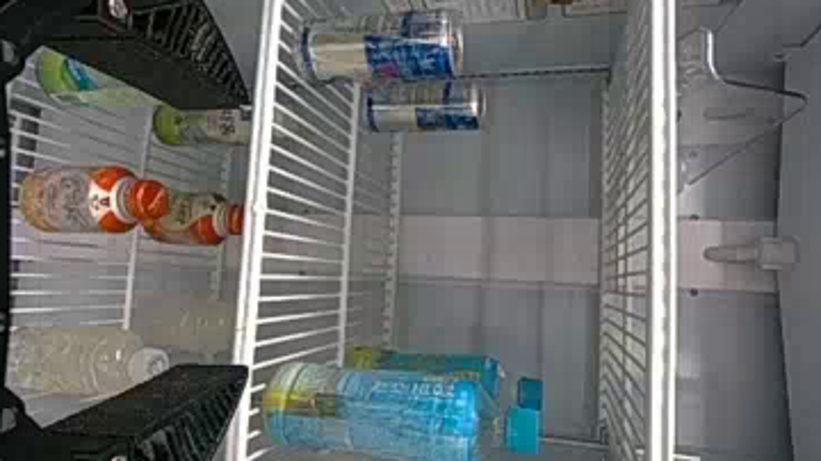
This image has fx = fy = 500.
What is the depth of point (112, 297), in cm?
62.1
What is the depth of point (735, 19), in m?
0.49
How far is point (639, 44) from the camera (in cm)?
38.9
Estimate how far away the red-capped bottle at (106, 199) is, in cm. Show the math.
Real size ≈ 13.8 cm
Endpoints: (21, 199), (167, 199)
Size in pixels = 167 − 21 = 146 px
Distance = focal length × real size / size in pixels = 500 × 13.8 / 146 = 47.3 cm
